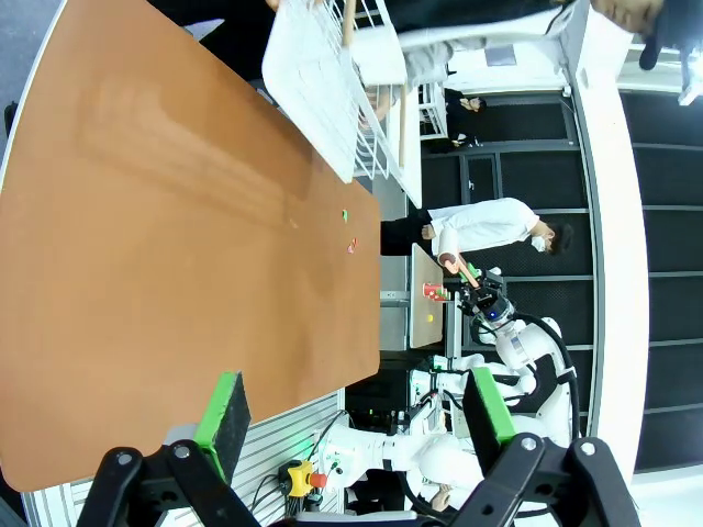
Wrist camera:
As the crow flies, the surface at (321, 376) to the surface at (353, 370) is 8.5 inches.
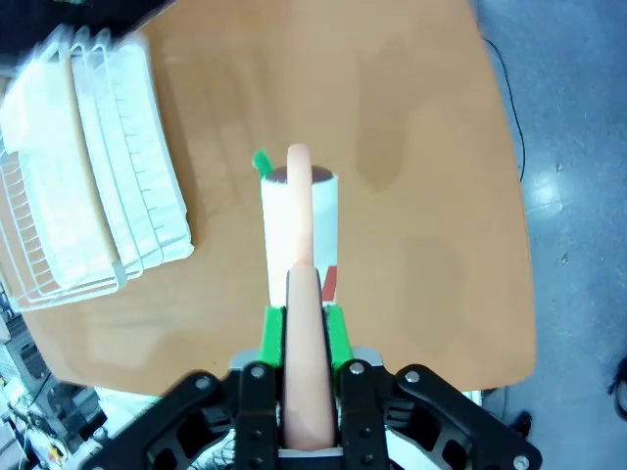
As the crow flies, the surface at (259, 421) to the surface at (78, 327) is 31.0 inches.
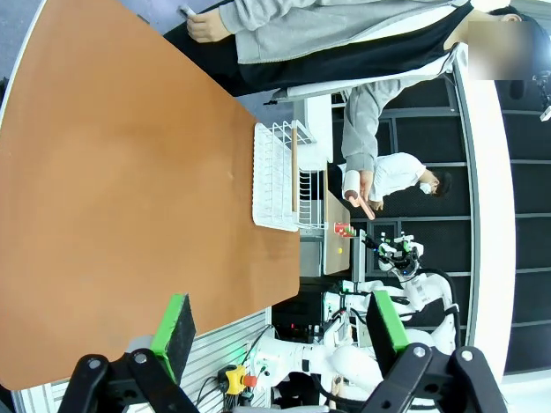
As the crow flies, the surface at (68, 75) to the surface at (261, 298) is 31.3 inches.
